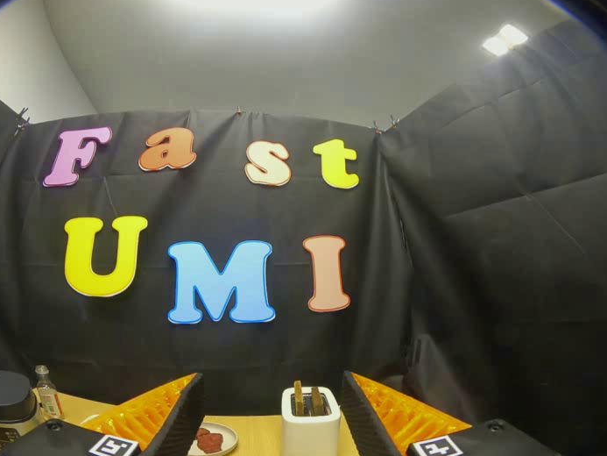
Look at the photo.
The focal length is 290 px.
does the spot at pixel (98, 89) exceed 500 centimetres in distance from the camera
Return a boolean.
False
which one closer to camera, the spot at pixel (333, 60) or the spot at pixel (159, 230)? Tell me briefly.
The spot at pixel (159, 230) is in front.
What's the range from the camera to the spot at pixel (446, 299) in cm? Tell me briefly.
85.8 centimetres, roughly.
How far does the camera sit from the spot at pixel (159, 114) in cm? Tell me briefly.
112.8 centimetres from the camera.
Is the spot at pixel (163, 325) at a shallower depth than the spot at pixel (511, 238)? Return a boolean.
False
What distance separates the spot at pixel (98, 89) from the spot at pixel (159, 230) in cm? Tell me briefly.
Just about 337.3 centimetres.
